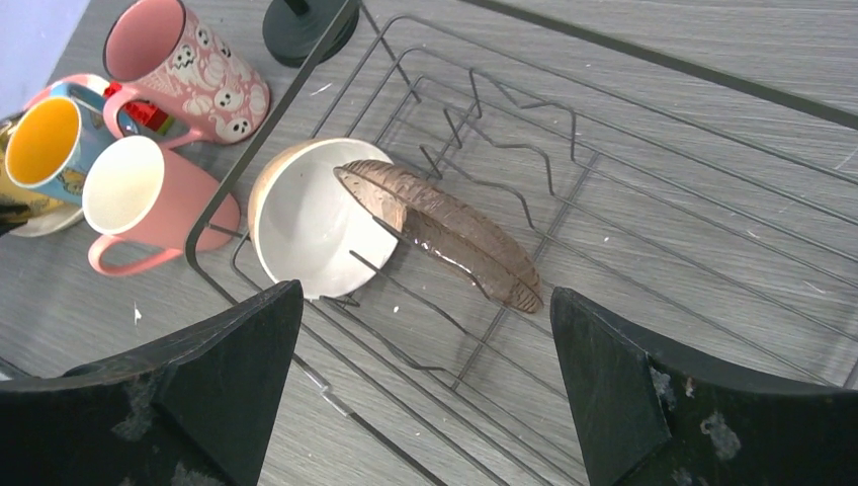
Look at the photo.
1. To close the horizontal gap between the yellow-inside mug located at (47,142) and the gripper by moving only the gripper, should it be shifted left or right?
left
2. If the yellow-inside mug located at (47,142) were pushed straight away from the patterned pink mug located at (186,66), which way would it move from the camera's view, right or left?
left
